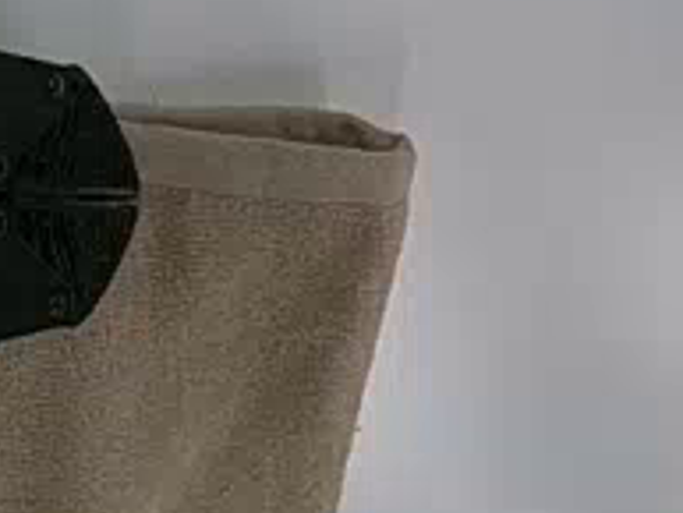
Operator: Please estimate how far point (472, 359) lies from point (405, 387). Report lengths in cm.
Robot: 3.9
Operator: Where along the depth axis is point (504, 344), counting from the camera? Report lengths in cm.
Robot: 37.0
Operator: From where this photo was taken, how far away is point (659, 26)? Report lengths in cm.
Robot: 34.0
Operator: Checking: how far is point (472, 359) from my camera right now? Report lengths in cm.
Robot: 36.0
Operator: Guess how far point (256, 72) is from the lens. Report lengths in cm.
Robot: 24.6
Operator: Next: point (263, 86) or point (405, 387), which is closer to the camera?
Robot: point (263, 86)
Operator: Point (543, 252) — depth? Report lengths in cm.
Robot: 35.8
